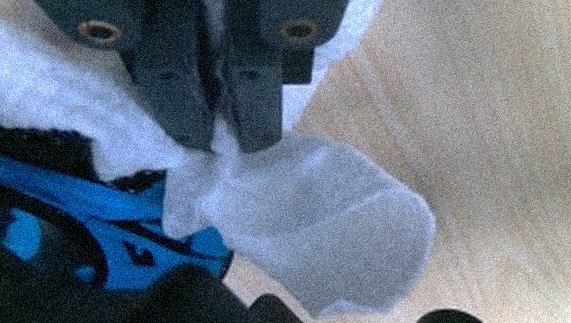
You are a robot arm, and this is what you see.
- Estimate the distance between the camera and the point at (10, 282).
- Approximately 6.3 cm.
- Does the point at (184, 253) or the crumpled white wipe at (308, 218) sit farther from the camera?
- The point at (184, 253).
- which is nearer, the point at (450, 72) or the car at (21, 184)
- The car at (21, 184).
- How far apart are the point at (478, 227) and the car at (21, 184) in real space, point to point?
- Approximately 14.0 cm.
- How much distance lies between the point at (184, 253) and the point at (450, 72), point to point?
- Approximately 8.2 cm.
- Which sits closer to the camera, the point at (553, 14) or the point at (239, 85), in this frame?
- The point at (239, 85).
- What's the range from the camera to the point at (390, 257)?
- Approximately 8.8 cm.
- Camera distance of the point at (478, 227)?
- Approximately 17.1 cm.
